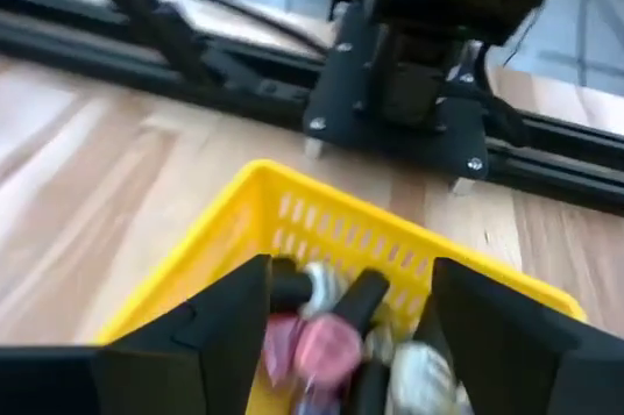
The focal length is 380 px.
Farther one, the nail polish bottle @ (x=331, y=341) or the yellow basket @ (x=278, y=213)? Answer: the yellow basket
